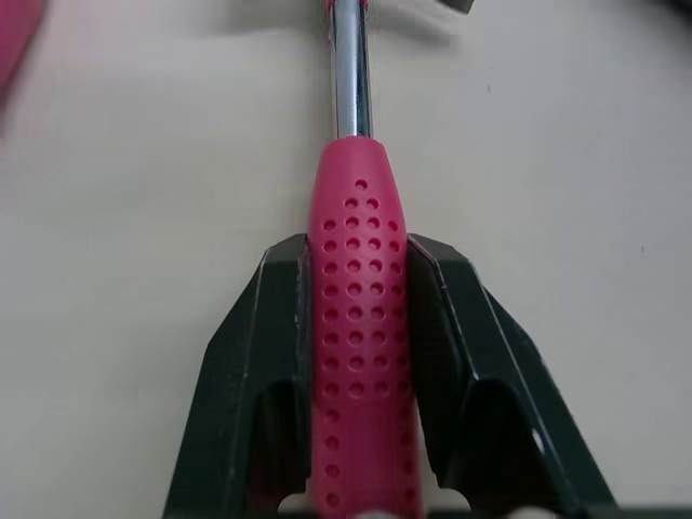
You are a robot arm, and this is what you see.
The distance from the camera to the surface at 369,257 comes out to 3 in.
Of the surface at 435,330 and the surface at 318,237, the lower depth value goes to the surface at 435,330.
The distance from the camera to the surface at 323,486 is 3 in.
